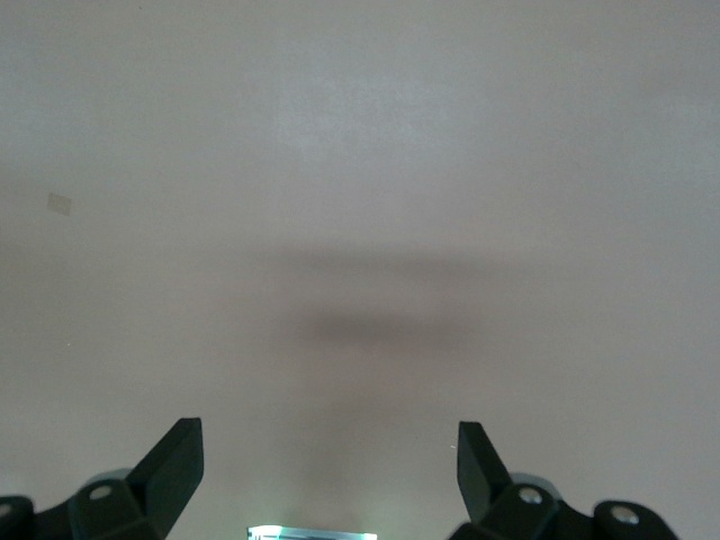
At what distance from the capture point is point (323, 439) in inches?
24.35

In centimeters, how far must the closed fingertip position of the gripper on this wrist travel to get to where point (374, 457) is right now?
50.4

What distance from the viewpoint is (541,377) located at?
590 millimetres

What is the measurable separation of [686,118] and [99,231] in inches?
29.26

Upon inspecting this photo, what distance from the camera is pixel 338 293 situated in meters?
0.57

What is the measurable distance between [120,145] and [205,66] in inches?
5.72

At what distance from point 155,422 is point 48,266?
0.849 feet

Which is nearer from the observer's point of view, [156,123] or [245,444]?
[156,123]

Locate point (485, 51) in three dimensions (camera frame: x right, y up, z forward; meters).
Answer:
(0.143, 0.258, 0.505)

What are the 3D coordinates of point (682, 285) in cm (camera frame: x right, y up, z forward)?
(41.4, -1.7, 55.8)

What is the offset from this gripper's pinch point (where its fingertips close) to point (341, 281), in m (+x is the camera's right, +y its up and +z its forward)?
(-0.017, 0.047, 0.405)

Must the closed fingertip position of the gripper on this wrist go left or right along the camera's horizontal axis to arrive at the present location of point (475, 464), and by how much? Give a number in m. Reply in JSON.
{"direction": "right", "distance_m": 0.043}

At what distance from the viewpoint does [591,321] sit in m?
0.57

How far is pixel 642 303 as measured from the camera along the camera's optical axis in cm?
56.5

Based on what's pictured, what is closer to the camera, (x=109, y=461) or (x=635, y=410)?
(x=635, y=410)

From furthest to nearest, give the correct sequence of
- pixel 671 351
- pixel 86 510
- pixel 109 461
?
1. pixel 109 461
2. pixel 671 351
3. pixel 86 510

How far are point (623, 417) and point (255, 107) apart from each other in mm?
640

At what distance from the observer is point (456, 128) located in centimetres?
52.5

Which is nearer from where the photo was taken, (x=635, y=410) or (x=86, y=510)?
(x=86, y=510)

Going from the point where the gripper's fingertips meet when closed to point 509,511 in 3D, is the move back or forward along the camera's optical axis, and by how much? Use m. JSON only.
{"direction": "back", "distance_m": 0.064}

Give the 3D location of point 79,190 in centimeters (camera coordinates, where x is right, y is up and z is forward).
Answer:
(-36.3, 10.4, 55.3)

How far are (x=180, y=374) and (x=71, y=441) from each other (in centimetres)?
20.5

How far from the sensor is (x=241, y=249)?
0.56 metres

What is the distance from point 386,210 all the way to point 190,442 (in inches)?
17.20

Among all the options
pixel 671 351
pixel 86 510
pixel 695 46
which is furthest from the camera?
pixel 671 351

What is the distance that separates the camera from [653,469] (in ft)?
2.02

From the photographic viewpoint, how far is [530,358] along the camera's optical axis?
58.5 cm
